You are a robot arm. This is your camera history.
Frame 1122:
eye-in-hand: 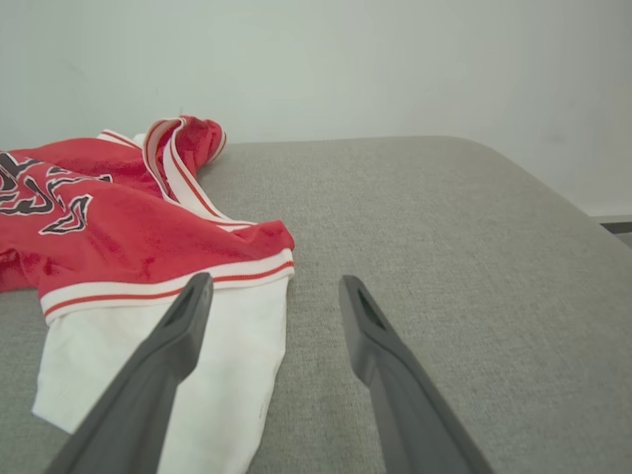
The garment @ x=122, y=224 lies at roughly 21.2cm from the camera.
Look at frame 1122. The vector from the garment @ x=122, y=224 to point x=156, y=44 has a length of 41.4cm.
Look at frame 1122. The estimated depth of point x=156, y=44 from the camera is 47.9cm.
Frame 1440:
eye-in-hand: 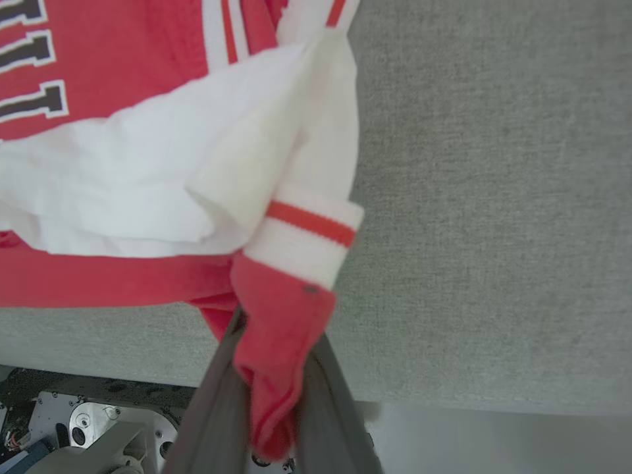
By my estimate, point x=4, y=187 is 10.7cm from the camera.
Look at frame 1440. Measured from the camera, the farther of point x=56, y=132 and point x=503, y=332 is point x=503, y=332.
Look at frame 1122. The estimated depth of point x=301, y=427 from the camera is 15.5cm.
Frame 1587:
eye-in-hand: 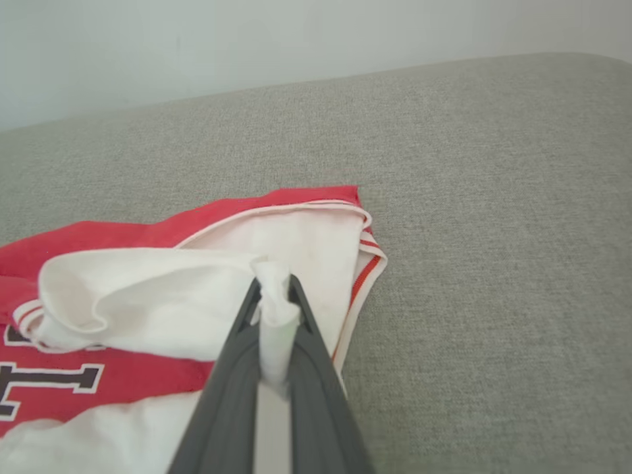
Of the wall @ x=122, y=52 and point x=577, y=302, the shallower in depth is point x=577, y=302.
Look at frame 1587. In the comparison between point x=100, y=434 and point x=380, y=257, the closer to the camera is point x=100, y=434.
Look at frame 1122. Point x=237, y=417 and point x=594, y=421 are 18.1cm apart.
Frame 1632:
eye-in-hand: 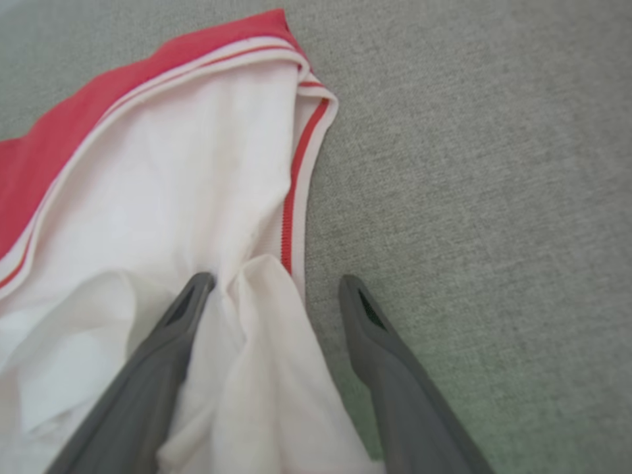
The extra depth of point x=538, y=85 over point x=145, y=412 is 5.9cm.
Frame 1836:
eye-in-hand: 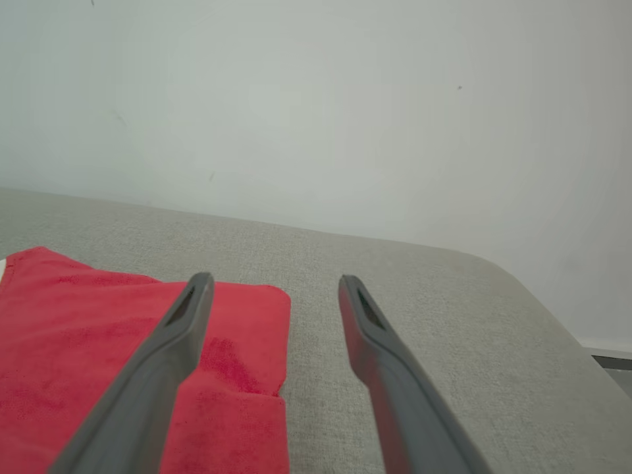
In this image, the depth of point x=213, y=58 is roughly 47.9cm.
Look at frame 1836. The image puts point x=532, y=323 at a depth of 35.5cm.
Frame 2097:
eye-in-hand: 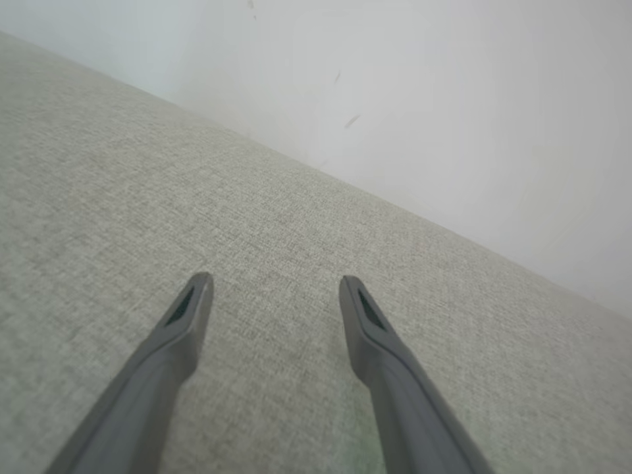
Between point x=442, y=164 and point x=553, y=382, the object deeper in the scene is point x=442, y=164.
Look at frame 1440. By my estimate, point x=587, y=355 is 12.6cm from the camera.
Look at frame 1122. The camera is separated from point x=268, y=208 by 27.9cm.
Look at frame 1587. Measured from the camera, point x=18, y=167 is 25.9cm away.
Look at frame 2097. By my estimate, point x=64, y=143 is 12.8cm from the camera.
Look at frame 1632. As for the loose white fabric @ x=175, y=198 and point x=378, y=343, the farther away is the loose white fabric @ x=175, y=198.
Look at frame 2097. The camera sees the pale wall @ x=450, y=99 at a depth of 22.9cm.
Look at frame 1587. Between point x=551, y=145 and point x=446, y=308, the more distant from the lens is point x=551, y=145.
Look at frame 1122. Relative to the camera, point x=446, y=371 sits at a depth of 18.6cm.
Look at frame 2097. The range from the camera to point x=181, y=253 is 10.4cm.
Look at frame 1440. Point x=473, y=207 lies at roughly 11.8cm from the camera.
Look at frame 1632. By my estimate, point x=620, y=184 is 10.8cm from the camera.
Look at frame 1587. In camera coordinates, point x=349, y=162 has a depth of 21.3cm.
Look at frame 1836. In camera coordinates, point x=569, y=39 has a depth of 49.6cm.
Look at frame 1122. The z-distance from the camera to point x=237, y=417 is 15.3cm.
